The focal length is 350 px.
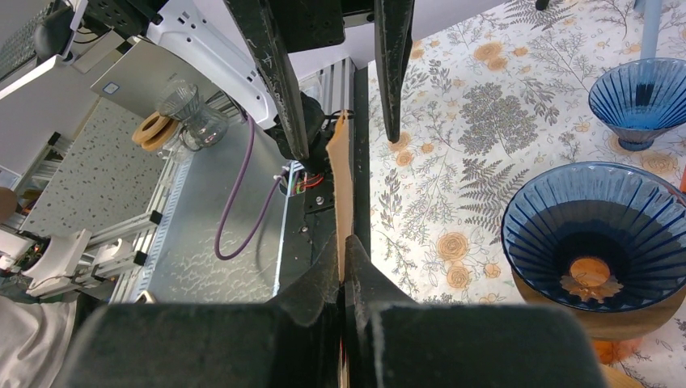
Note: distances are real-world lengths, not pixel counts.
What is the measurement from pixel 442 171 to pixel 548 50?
0.256 meters

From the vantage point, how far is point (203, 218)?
74.7cm

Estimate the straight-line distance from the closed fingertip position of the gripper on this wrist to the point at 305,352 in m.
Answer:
0.102

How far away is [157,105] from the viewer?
84.2cm

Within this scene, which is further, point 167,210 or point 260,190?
point 167,210

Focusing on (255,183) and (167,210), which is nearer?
(255,183)

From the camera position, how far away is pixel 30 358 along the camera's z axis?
2.562 ft

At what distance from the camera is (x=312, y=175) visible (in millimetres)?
635

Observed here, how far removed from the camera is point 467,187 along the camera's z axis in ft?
1.579

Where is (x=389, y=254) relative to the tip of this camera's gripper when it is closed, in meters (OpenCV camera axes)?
(0.061, 0.060, 0.337)

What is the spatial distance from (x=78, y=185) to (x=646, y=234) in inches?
95.13

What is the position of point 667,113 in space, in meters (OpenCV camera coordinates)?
(0.352, -0.093, 0.379)

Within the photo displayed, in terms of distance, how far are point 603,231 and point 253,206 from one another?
0.573 m

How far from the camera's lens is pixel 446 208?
0.480 m

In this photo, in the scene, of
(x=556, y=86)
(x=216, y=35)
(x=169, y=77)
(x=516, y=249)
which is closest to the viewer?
(x=516, y=249)

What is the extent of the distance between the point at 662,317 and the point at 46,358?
1.105m

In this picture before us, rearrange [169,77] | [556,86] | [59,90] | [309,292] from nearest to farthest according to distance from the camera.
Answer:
1. [309,292]
2. [556,86]
3. [169,77]
4. [59,90]

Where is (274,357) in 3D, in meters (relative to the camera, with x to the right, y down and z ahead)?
(-0.007, 0.015, 0.033)

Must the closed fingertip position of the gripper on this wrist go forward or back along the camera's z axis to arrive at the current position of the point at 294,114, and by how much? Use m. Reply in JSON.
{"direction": "forward", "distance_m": 0.037}

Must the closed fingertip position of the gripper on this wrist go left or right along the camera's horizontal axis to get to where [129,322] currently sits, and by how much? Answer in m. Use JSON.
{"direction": "left", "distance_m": 0.020}

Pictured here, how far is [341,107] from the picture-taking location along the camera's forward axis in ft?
2.340

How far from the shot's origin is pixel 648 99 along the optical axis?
397 millimetres

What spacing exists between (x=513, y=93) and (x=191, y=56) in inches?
17.95

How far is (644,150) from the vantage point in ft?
1.296

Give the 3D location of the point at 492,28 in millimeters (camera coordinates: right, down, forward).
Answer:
(262, -304, 623)

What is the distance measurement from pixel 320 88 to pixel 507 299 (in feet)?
1.942
